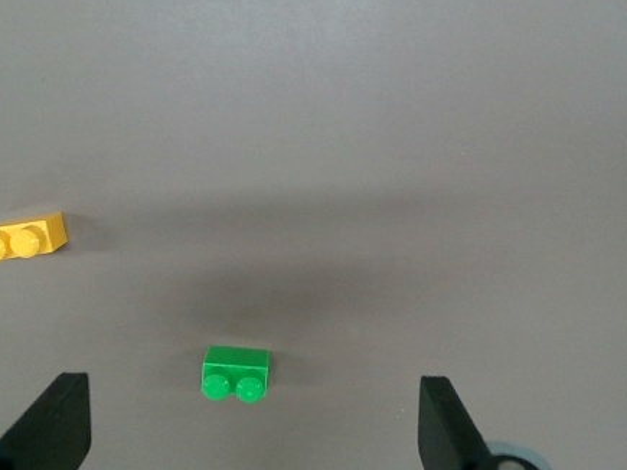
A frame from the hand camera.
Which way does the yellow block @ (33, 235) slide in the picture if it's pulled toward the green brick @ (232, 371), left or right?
right
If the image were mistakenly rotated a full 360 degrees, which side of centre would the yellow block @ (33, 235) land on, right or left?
left
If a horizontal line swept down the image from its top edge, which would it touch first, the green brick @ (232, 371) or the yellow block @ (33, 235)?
the yellow block
